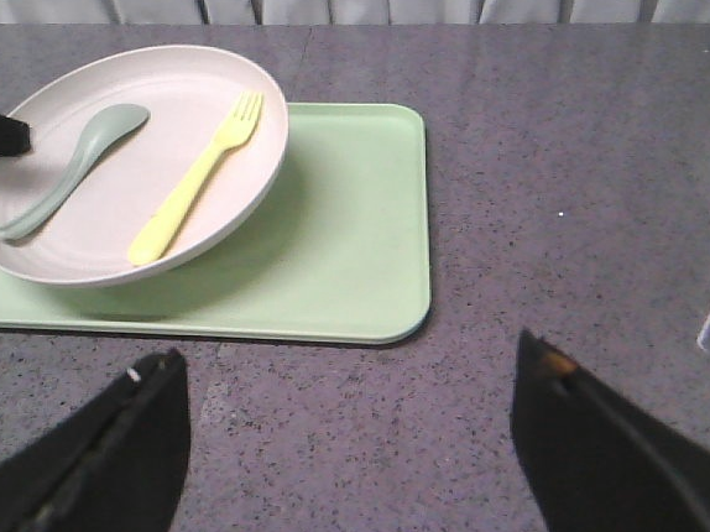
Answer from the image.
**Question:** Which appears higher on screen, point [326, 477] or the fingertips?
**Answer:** The fingertips are higher in the camera image.

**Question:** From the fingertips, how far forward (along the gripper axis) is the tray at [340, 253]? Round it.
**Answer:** It's 0.29 meters.

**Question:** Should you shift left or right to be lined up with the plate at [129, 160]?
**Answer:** Should be left.

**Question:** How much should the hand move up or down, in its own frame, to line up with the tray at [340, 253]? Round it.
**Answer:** In the gripper's own frame, the vertical correction needed to align with the tray at [340, 253] is 0.10 meters down.

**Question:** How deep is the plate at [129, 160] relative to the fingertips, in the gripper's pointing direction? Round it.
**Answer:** 0.37 meters more.

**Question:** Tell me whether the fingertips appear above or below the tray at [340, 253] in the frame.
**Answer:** The fingertips appear below the tray at [340, 253] in the frame.

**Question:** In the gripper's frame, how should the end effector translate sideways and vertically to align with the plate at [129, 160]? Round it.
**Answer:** It's 0.17 meters to the left and 0.05 meters down in the gripper's frame.

